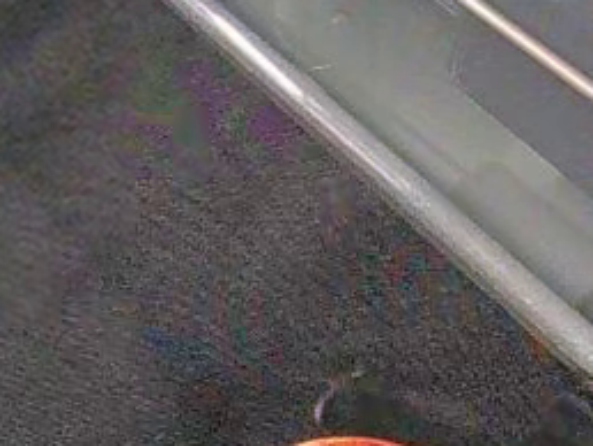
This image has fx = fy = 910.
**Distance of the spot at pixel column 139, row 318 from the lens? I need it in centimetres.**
Seen from the camera, the spot at pixel column 139, row 318 lies at a depth of 21.3 centimetres.

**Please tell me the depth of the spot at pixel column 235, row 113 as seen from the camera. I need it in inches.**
The range from the camera to the spot at pixel column 235, row 113 is 9.2 inches.

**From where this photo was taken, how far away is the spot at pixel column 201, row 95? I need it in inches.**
The spot at pixel column 201, row 95 appears at a camera distance of 9.4 inches.

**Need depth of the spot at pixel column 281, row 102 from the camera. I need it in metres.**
Along the camera's viewing axis, the spot at pixel column 281, row 102 is 0.227 metres out.

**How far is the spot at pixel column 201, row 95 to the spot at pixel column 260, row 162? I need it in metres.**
In the real scene, the spot at pixel column 201, row 95 and the spot at pixel column 260, row 162 are separated by 0.026 metres, point to point.

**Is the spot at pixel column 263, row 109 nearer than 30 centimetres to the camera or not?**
yep

